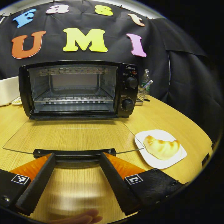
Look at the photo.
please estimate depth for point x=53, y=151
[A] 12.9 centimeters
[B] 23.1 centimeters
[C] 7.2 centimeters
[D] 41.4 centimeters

A

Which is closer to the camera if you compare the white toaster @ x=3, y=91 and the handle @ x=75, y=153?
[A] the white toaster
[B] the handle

B

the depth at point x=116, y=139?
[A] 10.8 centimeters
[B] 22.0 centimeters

B

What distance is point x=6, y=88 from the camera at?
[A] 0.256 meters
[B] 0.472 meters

A

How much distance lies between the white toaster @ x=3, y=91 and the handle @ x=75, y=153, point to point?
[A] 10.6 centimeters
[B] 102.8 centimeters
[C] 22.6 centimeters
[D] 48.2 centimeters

D

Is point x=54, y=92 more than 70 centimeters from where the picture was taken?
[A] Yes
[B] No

B

